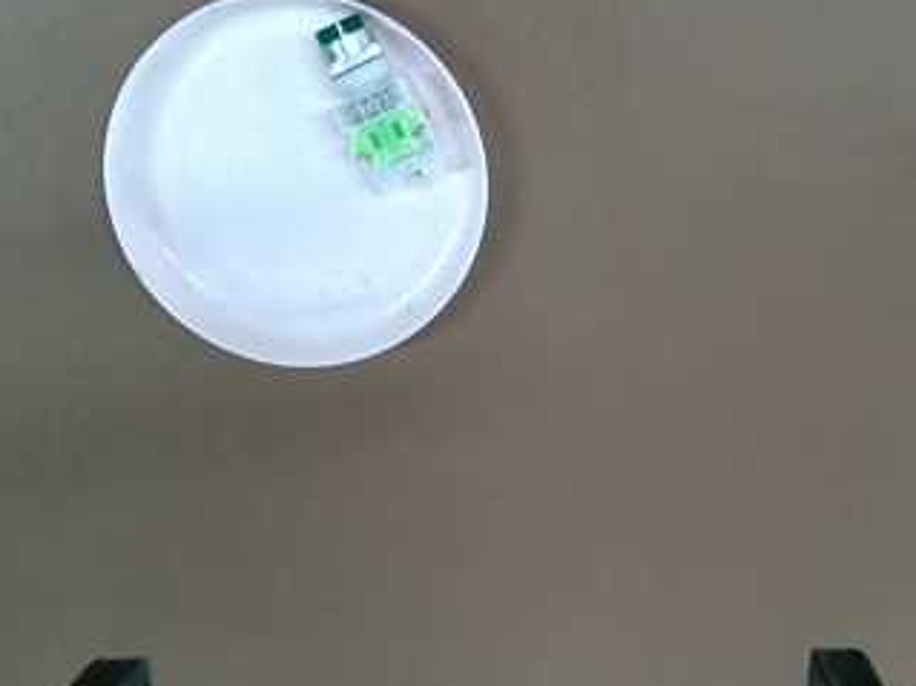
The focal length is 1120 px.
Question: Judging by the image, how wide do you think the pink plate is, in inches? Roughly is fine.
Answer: 7 in wide.

